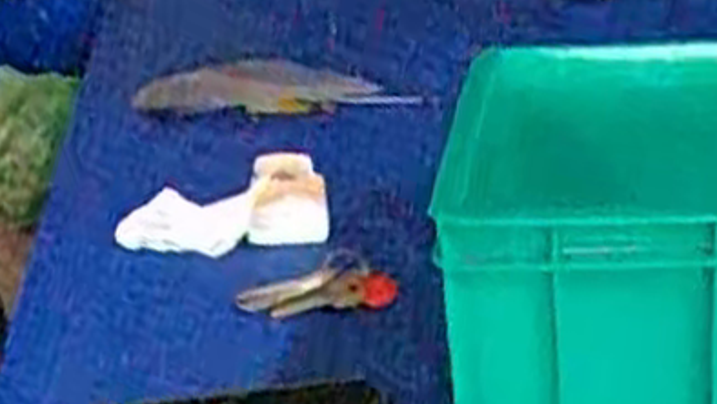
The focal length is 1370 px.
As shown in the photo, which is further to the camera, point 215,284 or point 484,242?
point 215,284

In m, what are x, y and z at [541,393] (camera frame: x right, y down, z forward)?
(0.083, 0.087, 0.621)

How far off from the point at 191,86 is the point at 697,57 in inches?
22.65

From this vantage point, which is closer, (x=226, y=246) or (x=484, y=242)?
(x=484, y=242)

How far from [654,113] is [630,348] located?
0.30 metres

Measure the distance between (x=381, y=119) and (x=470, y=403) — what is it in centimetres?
60.2

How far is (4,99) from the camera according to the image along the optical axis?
5.730ft

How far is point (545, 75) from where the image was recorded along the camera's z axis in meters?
0.87

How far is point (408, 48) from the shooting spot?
1284 mm

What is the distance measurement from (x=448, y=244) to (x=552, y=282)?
46mm

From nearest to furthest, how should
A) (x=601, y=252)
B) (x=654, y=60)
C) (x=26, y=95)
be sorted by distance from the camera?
1. (x=601, y=252)
2. (x=654, y=60)
3. (x=26, y=95)

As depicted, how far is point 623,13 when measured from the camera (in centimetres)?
175.4

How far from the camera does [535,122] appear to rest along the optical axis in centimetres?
92.9

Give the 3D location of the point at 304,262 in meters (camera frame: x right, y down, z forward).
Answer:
(-0.036, 0.041, 0.935)

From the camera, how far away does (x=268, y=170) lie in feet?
3.36

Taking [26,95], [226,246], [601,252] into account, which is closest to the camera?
[601,252]

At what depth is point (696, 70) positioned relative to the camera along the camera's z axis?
825 millimetres

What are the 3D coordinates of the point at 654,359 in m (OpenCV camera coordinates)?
(0.131, 0.070, 0.602)

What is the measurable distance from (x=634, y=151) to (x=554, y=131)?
0.185 feet

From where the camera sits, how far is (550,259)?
57.0 centimetres

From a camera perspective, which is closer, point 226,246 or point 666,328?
point 666,328

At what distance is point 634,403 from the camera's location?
2.026 ft

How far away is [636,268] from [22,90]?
4.197 feet
